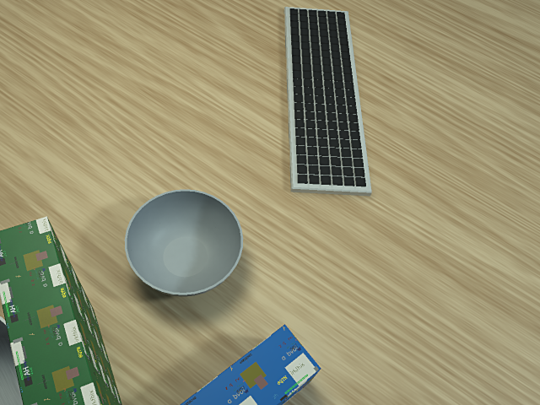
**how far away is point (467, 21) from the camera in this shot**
I'd say 1.124 m.

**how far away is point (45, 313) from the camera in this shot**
I'd say 0.446 m.

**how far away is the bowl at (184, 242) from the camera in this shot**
I'd say 0.783 m.

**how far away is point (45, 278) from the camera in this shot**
I'd say 0.462 m.

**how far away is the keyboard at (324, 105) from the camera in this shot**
I'd say 0.937 m.

